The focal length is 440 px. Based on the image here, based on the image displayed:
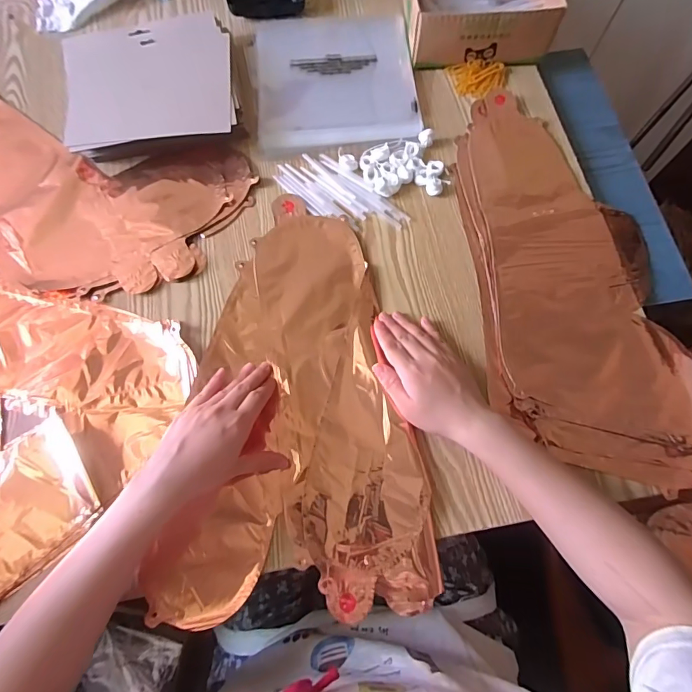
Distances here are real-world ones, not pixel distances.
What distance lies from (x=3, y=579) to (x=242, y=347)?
29.6 cm

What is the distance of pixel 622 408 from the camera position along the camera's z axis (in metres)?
0.448

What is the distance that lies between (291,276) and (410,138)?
237 mm

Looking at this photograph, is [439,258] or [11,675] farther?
[439,258]

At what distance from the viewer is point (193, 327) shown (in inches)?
18.52

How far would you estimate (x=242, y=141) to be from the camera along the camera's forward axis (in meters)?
0.547

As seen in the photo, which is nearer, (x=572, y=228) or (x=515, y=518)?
(x=515, y=518)

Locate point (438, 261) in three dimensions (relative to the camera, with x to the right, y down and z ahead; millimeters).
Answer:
(106, -97, 499)

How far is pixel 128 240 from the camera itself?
500 millimetres

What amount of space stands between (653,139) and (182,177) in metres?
1.140

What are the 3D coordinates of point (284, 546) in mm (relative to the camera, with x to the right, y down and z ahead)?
(-57, 185, 402)

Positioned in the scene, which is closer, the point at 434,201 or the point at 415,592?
the point at 415,592

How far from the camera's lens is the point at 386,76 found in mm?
572

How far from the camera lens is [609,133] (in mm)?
562

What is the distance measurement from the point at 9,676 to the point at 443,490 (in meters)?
0.361

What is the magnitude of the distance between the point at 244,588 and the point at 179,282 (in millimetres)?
321

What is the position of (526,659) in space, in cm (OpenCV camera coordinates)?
(24.4, 42.3, 58.8)

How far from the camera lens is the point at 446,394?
405 millimetres

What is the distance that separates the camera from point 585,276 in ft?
1.603

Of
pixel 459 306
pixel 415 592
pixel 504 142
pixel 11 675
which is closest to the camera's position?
pixel 11 675

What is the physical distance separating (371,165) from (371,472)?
35.8 centimetres

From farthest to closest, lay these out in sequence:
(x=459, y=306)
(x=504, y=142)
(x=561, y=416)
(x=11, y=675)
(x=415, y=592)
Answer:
(x=504, y=142) → (x=459, y=306) → (x=561, y=416) → (x=415, y=592) → (x=11, y=675)

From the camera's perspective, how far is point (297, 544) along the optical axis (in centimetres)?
40.1
